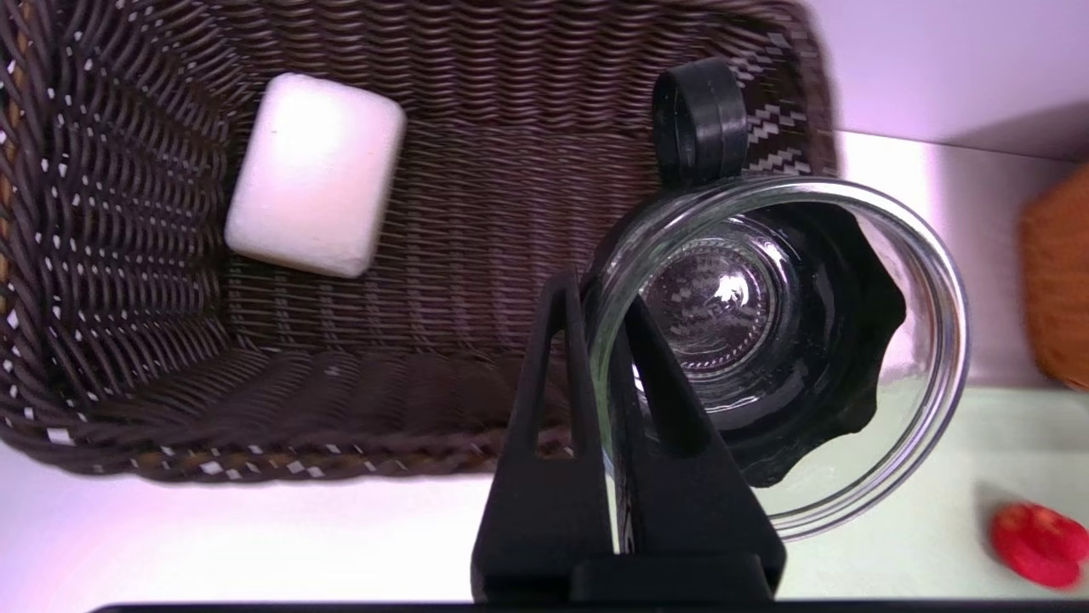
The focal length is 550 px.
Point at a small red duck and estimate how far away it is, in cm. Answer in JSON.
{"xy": [1037, 544], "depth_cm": 31.7}
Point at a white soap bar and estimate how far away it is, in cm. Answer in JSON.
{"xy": [316, 174], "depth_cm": 24.2}
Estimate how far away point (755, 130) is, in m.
0.257
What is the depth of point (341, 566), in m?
0.263
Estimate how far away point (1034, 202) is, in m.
0.379
